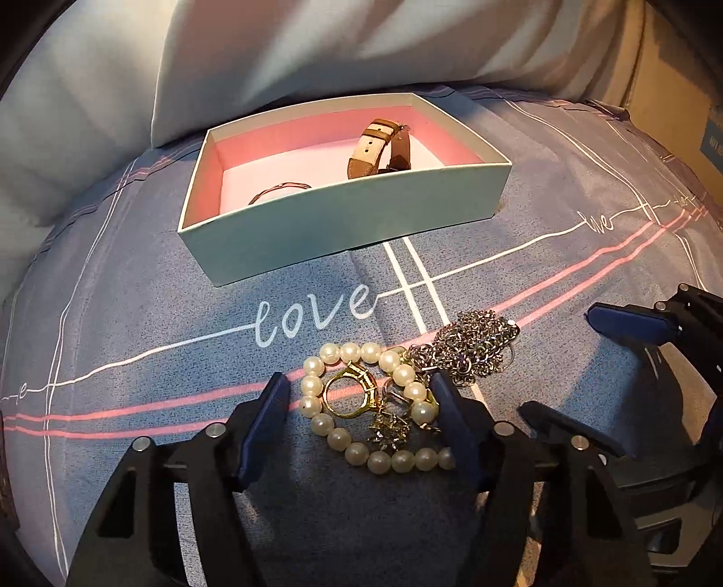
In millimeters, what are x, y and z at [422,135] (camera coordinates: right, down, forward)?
(60, -164, 230)

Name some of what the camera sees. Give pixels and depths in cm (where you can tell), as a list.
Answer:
- bedspread (135, 289): 15.5 cm
- thin bangle (278, 192)
- silver chain (475, 350)
- open box (343, 216): 14.2 cm
- watch (382, 149)
- pearl bracelet (361, 401)

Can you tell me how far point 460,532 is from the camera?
0.077 meters

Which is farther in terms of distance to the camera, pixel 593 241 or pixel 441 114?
pixel 441 114

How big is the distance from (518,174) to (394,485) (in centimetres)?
25.1

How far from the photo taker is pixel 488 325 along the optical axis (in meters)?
0.133

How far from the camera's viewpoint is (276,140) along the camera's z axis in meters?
0.219

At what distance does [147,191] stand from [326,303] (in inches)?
11.44

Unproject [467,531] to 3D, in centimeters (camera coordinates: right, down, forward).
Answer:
(4.3, 9.2, 7.7)

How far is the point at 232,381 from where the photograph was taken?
11.8cm

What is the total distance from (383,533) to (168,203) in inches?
11.86

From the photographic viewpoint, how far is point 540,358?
0.117m

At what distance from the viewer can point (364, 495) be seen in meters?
0.091

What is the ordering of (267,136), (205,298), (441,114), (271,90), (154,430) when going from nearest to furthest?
(154,430), (205,298), (441,114), (267,136), (271,90)

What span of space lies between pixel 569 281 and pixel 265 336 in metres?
0.182

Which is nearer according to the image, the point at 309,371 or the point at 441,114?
the point at 309,371

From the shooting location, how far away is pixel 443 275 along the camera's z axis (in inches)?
5.98

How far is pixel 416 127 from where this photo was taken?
233mm
